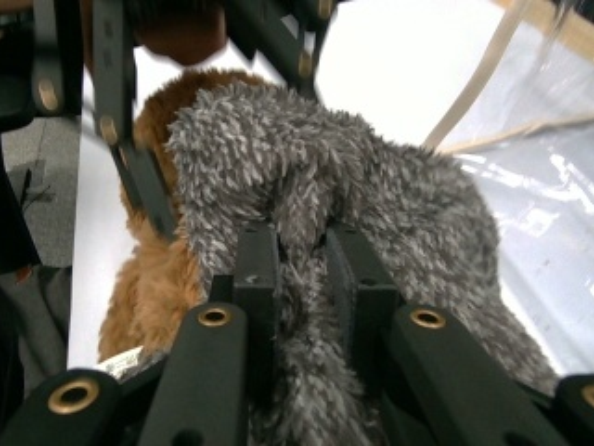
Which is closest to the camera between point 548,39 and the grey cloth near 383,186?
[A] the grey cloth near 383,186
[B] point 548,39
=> A
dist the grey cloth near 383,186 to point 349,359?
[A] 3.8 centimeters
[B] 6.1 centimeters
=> B
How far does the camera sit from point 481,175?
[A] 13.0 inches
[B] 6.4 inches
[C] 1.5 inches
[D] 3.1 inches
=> A
